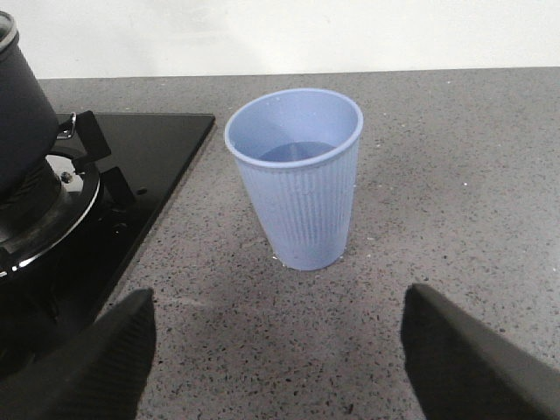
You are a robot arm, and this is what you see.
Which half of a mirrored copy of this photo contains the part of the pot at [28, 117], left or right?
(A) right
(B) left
(A)
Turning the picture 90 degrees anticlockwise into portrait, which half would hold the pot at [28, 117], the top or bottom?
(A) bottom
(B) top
(A)
